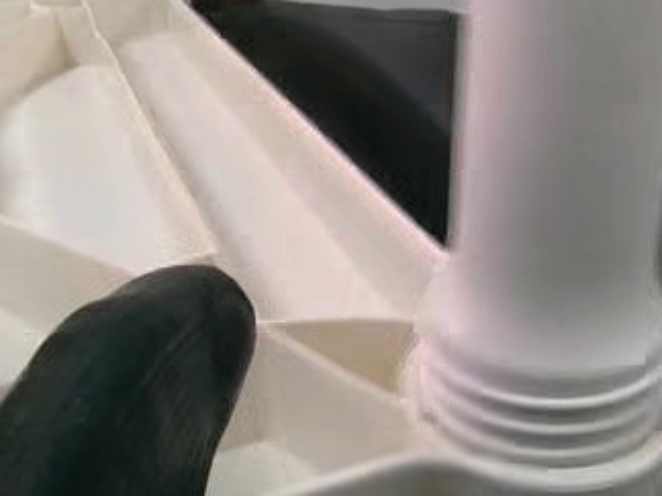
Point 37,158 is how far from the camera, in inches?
13.2 inches

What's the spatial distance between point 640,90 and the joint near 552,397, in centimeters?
5.1 centimeters

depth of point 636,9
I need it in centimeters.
11.2 centimeters

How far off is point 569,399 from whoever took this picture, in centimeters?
13.4 centimeters

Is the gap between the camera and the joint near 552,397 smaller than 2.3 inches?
no

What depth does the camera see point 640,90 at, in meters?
0.119 meters

